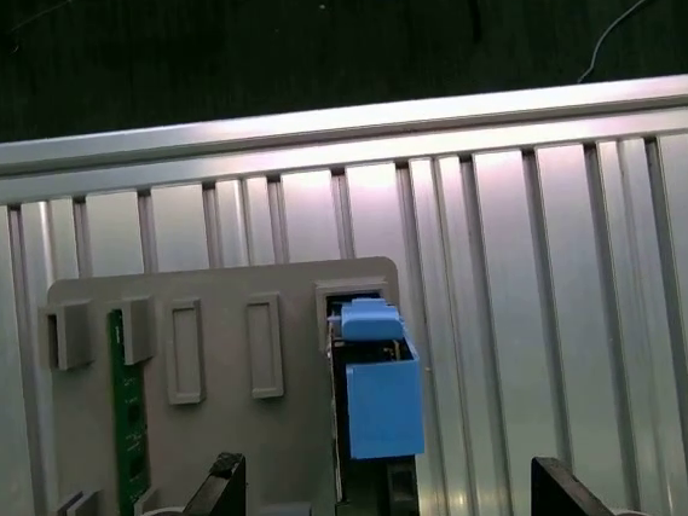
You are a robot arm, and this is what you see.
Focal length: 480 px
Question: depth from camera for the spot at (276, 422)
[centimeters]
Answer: Roughly 28.2cm.

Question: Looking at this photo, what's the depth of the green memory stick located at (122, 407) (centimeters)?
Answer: Maybe 26.2cm.

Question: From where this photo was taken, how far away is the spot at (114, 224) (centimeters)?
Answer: It's about 29.2cm away.

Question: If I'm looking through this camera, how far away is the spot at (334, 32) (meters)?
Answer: The spot at (334, 32) sits about 1.122m away.

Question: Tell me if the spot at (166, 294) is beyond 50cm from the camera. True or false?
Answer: False.

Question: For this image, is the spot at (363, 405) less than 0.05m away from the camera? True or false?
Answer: False.

